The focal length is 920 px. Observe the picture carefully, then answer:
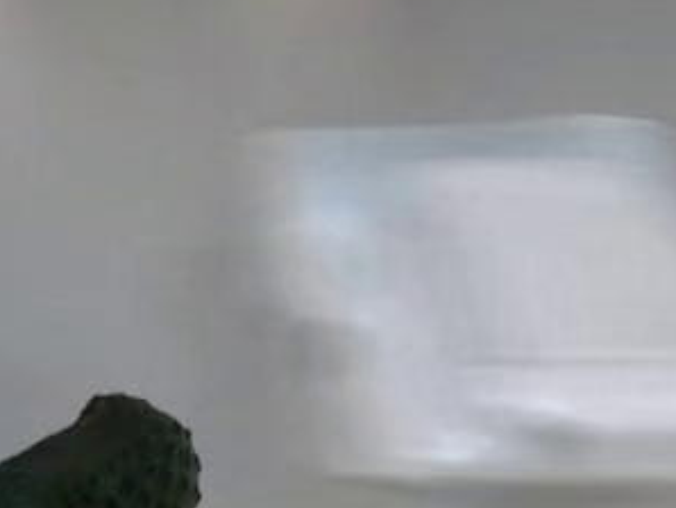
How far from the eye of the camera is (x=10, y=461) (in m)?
0.08

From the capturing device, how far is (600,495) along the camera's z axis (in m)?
0.14

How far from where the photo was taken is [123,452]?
8.3 centimetres

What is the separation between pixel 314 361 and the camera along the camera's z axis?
0.18 metres

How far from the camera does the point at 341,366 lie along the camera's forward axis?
0.18 metres

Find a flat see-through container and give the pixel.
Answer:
[500,305]
